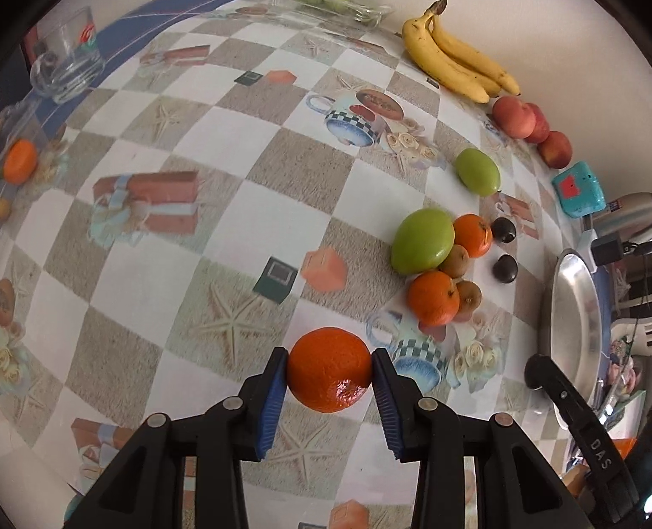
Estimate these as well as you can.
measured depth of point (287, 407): 0.137 meters.
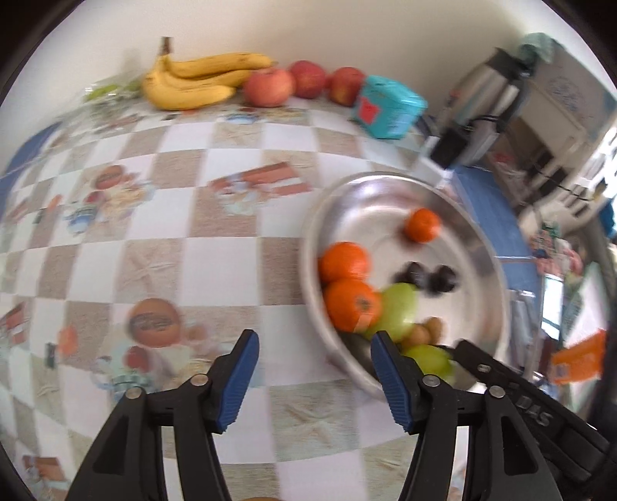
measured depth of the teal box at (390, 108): 0.258 meters.
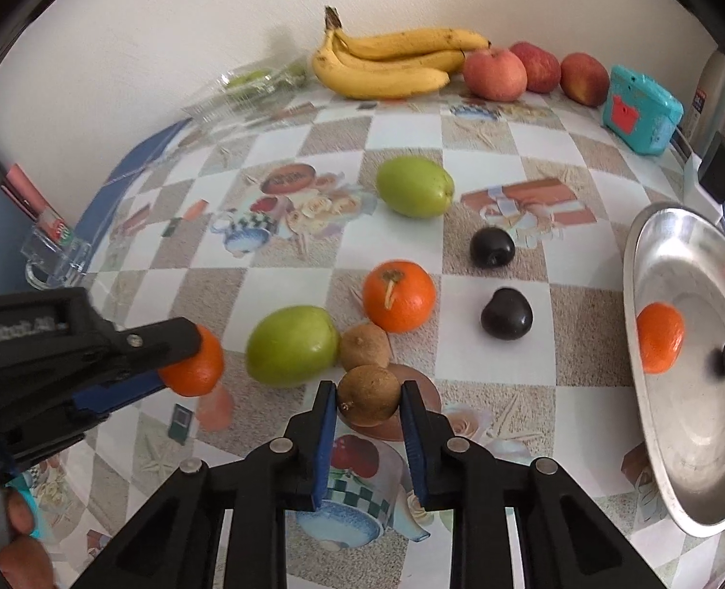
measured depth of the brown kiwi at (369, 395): 0.110 meters.
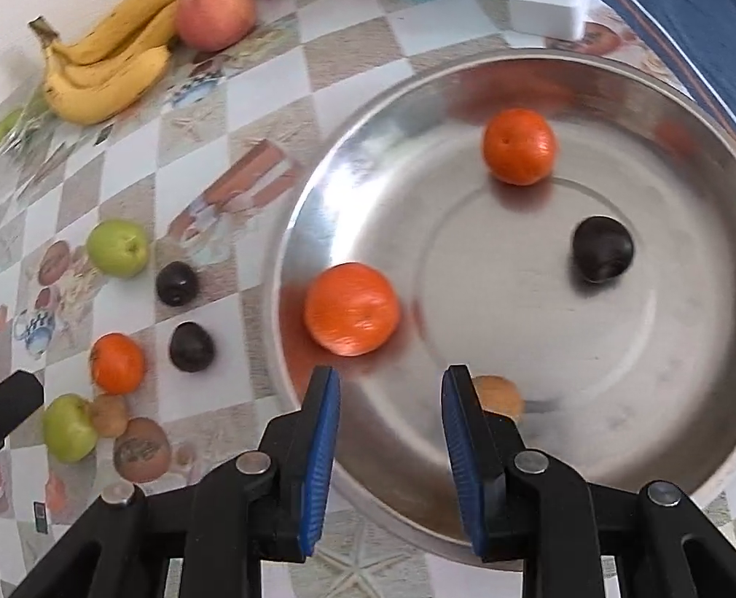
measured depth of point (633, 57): 0.209 meters.
